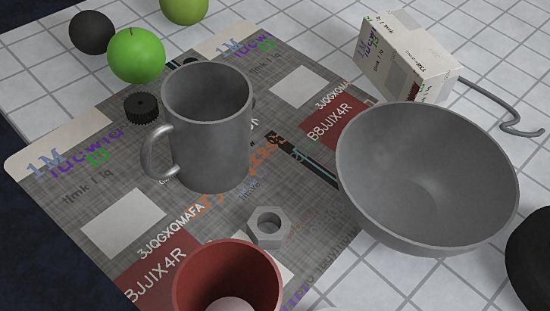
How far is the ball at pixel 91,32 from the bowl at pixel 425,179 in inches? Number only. 17.3
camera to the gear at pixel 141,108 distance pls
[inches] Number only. 21.0
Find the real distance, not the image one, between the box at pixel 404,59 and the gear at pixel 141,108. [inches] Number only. 12.4
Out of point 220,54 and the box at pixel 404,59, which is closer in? box at pixel 404,59
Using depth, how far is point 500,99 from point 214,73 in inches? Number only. 15.3
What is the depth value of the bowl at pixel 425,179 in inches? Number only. 20.2
